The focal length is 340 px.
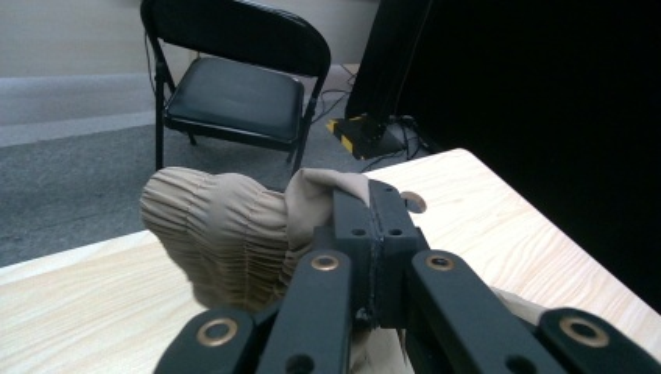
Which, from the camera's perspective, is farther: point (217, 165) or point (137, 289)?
point (217, 165)

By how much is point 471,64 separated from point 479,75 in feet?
0.21

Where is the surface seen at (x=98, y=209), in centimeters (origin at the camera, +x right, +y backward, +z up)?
(-76.9, -111.5, -7.4)

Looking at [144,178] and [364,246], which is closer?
[364,246]

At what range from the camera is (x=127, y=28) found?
118.6 cm

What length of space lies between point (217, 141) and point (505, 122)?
1.22 m

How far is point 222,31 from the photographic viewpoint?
800mm

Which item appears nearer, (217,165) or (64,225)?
(64,225)

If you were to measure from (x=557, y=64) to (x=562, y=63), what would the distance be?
0.60 inches

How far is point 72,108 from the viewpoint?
140.4 cm

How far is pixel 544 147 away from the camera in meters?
1.24

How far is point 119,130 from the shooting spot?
1390mm

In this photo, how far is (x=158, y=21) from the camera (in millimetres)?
783

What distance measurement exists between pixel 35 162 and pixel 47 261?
44.15 inches

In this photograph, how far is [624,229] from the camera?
3.485 feet

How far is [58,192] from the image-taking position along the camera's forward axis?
111.6 centimetres

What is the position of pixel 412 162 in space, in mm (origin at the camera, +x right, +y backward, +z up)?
(154, -640, 46)

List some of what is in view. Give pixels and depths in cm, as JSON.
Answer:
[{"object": "gathered waistband", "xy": [219, 234], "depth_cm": 10.4}]
